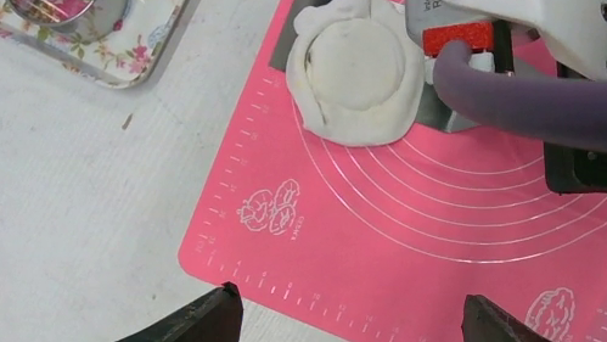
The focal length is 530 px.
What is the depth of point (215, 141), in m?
0.363
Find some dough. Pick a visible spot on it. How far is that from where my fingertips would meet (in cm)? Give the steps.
Where the fingertips would meet: pixel (348, 303), depth ≈ 14.9 cm
Dough: pixel (353, 60), depth ≈ 34.8 cm
Ahead = object depth − fingertip depth = 34.8 − 14.9 = 19.9 cm
Right of the fingertips ≈ -0.4 cm
Down from the fingertips ≈ -13.8 cm
Total distance = √(ahead² + right² + down²) = √(19.9² + (-0.4)² + (-13.8)²) = 24.2 cm
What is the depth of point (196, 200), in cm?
36.3
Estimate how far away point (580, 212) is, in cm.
34.9
